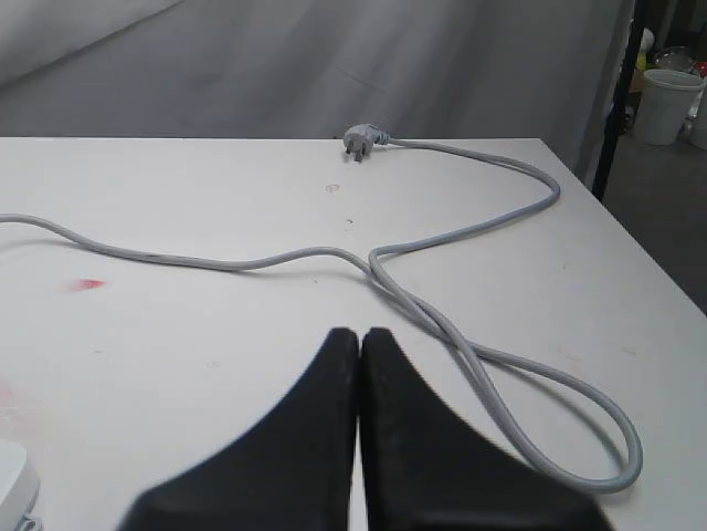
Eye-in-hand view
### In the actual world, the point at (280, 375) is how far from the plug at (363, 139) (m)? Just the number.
0.344

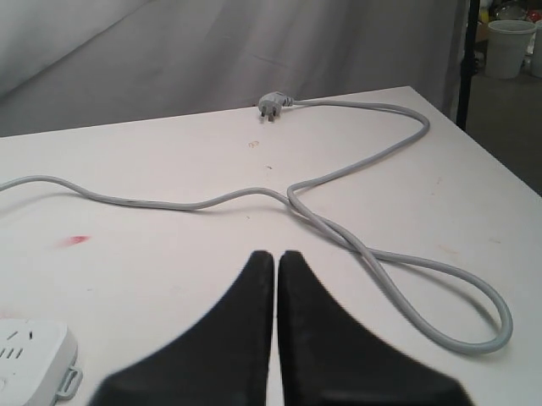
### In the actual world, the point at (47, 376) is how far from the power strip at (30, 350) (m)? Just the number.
0.023

